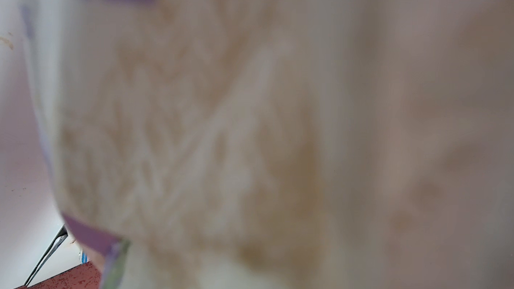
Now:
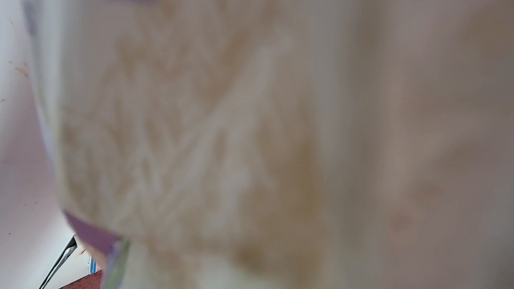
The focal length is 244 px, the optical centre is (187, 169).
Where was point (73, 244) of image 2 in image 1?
[64, 233]
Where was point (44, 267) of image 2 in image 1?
[34, 256]
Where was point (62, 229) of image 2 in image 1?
[53, 218]
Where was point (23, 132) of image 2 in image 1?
[9, 111]
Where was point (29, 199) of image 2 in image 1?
[16, 185]
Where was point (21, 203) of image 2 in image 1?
[8, 189]
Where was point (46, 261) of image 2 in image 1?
[36, 250]
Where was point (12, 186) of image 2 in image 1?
out of view
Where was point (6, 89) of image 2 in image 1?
out of view
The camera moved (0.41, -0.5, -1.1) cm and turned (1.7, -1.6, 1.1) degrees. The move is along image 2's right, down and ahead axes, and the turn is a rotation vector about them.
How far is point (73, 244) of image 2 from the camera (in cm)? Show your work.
In image 1: (64, 233)
Lens distortion: small
Without the rotation = (64, 233) rotated by (-1.7, 1.6, -1.1) degrees = (73, 242)
Shift in y = 242 − 244 = -2 px, too small to triangulate
Estimated depth ≈ 44.9 cm
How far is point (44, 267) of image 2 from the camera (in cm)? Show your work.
In image 1: (34, 256)
Lens distortion: small, but non-square pixels can throw off triangulation
Estimated depth ≈ 44.7 cm
